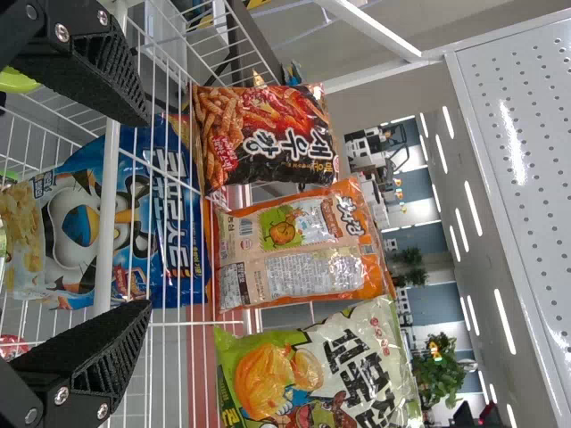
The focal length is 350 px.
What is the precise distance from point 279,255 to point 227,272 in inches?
2.65

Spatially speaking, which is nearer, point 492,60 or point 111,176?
point 111,176

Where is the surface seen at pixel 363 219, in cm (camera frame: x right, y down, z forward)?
(9.6, 1.0, 45.6)

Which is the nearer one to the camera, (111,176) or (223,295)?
(111,176)

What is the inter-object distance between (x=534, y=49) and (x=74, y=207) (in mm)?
638

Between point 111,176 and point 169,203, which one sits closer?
point 111,176

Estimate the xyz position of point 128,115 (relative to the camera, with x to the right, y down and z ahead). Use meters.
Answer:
(-0.067, -0.041, 0.146)

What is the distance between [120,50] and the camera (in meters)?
0.13

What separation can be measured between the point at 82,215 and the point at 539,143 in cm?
57.9

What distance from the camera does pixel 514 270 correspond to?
0.39 metres

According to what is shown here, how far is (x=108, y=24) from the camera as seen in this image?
12.3 centimetres

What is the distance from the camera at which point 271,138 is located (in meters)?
0.47

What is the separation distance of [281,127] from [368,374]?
322mm

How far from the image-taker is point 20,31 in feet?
0.28

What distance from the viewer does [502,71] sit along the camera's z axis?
459 millimetres

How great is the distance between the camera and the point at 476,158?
44.5 centimetres

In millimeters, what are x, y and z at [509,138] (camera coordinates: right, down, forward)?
(273, -91, 432)

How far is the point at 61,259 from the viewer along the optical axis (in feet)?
1.47

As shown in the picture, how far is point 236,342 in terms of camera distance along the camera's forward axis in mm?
410

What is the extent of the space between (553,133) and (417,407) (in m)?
0.36

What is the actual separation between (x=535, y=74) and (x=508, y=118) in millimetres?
68
